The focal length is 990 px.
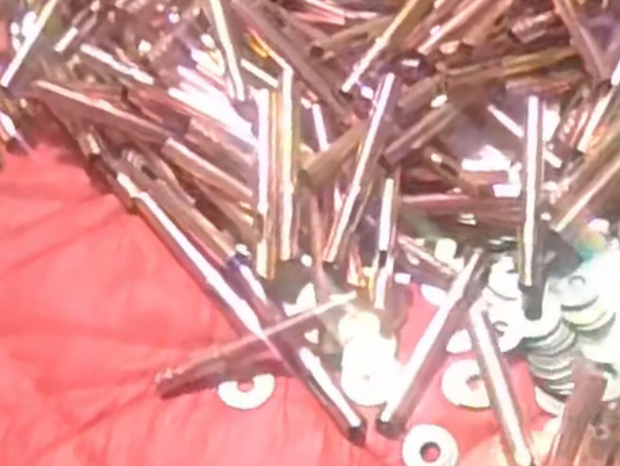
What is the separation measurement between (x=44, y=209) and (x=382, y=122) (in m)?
0.16

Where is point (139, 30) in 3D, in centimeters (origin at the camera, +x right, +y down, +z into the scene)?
(-7.8, -9.3, 46.9)

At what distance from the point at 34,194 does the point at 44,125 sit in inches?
1.47

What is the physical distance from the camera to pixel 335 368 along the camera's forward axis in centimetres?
41.0

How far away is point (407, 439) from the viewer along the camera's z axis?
0.39 m

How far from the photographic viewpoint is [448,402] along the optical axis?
40.0cm

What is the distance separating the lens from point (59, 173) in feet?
1.57

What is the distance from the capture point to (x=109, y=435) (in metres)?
0.40

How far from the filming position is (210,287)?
0.43 m

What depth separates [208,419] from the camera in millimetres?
403

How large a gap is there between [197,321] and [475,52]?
6.86 inches

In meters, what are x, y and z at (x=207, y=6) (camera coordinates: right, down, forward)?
(-0.046, -0.103, 0.462)

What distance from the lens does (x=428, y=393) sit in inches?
15.84

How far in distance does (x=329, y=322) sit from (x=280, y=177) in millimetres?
66

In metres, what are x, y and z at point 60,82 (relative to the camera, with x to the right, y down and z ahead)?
(-0.116, -0.070, 0.478)

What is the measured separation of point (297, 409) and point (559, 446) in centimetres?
12.1

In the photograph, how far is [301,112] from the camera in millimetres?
446
